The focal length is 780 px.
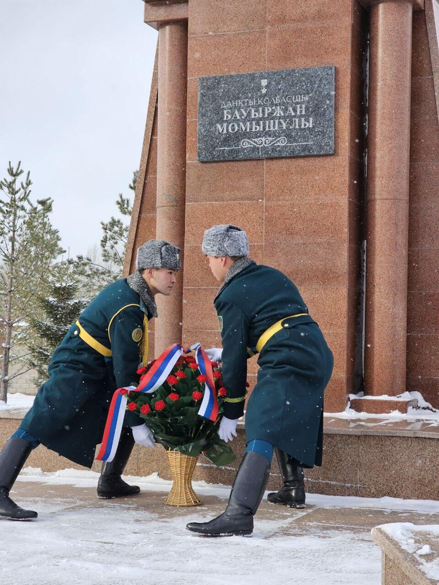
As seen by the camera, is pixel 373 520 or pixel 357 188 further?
pixel 357 188

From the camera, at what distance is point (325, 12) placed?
6.77 metres

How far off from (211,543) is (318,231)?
11.7ft

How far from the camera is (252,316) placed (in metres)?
4.18

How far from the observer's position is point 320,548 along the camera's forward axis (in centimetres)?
363

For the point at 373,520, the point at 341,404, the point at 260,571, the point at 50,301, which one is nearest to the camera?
the point at 260,571

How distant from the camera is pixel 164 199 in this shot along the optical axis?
765 centimetres

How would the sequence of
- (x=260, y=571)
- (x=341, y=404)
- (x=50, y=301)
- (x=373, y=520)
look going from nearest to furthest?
1. (x=260, y=571)
2. (x=373, y=520)
3. (x=341, y=404)
4. (x=50, y=301)

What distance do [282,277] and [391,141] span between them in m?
3.00

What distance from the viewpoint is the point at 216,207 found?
709 cm

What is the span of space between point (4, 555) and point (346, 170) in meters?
4.36

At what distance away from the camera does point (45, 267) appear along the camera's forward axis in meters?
26.1

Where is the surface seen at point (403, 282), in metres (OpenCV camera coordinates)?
(1.63, -0.09, 6.86)

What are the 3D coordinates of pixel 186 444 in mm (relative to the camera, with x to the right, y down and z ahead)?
(-196, 907, 4637)

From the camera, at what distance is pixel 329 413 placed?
21.3ft

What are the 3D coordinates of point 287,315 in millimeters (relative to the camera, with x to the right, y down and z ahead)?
(370, 123, 4203)

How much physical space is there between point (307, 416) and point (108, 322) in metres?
1.35

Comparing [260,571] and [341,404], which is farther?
[341,404]

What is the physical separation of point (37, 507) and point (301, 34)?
14.9ft

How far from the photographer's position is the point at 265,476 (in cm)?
389

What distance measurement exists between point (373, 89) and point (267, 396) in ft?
12.7

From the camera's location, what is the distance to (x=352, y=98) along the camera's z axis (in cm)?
675
